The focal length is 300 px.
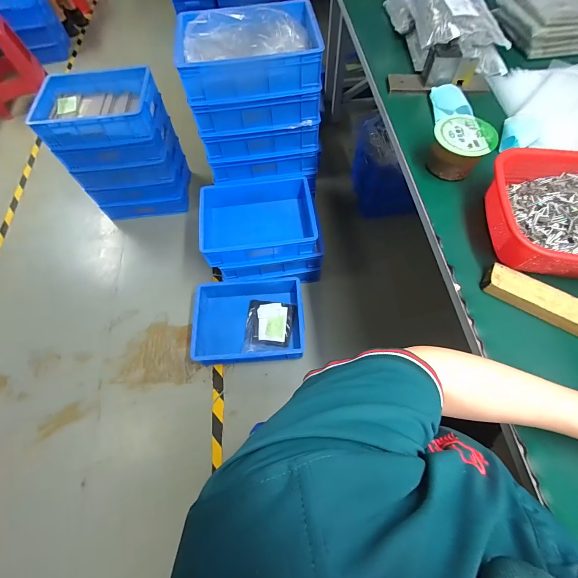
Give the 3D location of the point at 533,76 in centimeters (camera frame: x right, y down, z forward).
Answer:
(53.7, -46.6, 66.5)

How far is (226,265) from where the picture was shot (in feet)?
3.69

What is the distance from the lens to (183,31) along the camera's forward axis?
2.828ft

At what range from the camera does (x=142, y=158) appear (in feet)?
4.00

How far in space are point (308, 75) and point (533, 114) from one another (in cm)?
56.1

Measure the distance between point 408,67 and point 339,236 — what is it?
81.7 centimetres

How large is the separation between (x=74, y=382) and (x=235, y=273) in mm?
735

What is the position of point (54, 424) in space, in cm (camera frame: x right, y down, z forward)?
(-85.3, 49.4, 110.2)

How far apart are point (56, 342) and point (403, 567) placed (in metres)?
1.48

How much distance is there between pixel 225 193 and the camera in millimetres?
1160

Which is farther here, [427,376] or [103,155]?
[103,155]

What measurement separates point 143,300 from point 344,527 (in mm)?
1341

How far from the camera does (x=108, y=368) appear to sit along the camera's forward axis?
1.17 meters

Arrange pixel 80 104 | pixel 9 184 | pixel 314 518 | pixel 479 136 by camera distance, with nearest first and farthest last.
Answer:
pixel 314 518 < pixel 479 136 < pixel 80 104 < pixel 9 184

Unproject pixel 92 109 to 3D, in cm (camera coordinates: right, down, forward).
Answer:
(-76.4, -69.8, 117.5)

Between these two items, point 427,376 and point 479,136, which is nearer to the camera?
point 427,376

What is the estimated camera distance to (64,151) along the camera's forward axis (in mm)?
1150

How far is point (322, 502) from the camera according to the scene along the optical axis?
126 mm

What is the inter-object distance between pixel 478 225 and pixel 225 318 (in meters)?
0.99

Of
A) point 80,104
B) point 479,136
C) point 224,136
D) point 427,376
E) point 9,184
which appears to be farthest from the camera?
point 9,184

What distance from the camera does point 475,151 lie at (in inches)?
19.23

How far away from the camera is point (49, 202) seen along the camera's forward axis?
1462 millimetres

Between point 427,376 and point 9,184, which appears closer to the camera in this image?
point 427,376
